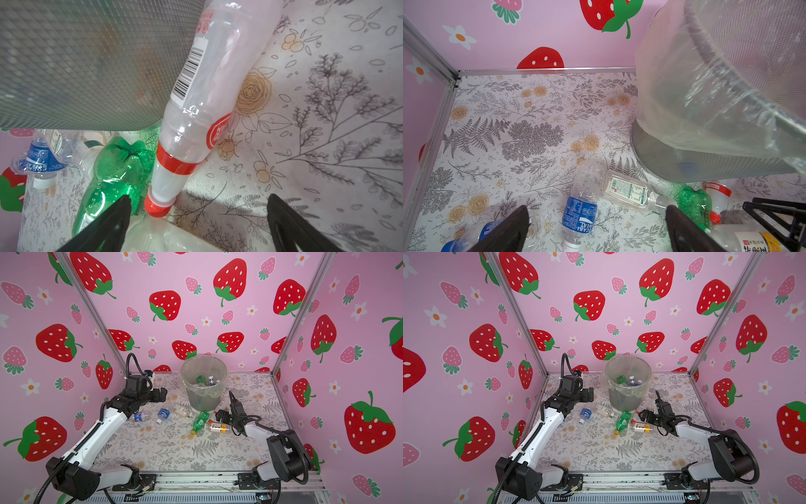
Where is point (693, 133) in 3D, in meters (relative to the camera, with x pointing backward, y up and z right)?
(-0.139, -0.001, 0.093)

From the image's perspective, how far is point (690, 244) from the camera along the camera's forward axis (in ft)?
0.229

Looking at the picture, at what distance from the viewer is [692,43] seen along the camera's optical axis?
5.28 inches

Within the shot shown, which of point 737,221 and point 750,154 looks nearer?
point 750,154

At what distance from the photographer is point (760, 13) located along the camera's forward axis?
22.6 centimetres

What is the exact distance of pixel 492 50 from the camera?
414mm

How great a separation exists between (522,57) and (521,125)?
0.707ft

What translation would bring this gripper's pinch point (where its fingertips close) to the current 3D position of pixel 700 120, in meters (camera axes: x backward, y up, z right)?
(-0.036, 0.061, 0.094)

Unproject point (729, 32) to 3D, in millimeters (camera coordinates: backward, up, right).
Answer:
(-249, 166, 231)

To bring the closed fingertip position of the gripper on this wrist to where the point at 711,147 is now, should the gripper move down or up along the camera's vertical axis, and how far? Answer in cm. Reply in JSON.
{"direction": "up", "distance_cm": 3.7}

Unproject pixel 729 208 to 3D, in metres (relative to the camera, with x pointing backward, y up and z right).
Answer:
(-0.351, -0.176, 0.326)

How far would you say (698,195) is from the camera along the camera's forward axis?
317 mm

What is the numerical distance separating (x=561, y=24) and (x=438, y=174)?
454mm

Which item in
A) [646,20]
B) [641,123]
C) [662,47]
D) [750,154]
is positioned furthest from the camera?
[646,20]

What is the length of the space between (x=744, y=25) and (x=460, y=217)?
635 millimetres

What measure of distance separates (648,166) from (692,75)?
0.820ft

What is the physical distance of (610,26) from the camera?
40.3 cm

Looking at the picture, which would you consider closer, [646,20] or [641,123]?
[641,123]

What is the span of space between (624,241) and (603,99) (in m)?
0.345

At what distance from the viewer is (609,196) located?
0.281 m

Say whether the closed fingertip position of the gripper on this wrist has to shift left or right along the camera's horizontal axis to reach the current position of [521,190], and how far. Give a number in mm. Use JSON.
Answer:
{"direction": "left", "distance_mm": 178}

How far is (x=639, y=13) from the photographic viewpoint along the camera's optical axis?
38.4 centimetres

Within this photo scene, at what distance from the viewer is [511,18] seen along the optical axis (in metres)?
0.355

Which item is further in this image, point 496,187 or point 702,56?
point 496,187

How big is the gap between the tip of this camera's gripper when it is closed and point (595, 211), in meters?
0.208

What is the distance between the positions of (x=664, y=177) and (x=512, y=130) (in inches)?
15.75

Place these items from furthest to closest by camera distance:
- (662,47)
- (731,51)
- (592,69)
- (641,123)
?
(592,69) > (731,51) > (641,123) > (662,47)
